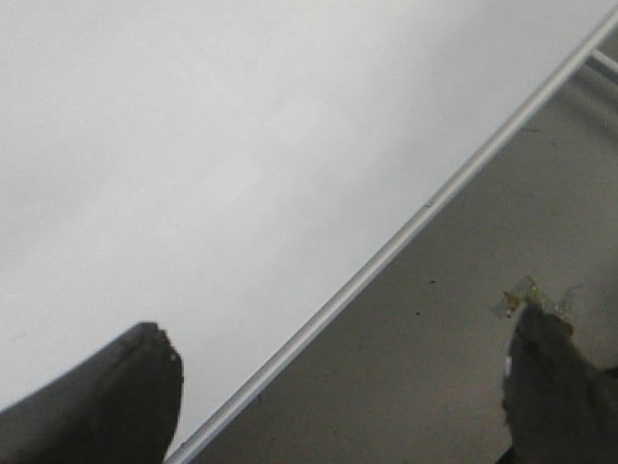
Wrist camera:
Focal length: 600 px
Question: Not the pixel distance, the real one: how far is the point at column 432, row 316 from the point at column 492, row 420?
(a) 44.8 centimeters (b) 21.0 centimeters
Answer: b

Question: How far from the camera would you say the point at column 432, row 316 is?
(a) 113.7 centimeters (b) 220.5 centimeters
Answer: a

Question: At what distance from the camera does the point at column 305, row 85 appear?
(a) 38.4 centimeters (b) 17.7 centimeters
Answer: a

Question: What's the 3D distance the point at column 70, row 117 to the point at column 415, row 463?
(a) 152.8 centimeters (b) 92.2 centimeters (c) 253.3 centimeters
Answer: b

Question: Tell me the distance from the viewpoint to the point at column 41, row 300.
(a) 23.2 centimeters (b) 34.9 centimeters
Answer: b

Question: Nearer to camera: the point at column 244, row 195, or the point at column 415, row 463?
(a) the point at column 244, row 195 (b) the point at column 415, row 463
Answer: a

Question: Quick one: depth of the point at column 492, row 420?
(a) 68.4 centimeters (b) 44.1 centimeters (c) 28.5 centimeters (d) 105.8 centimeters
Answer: d

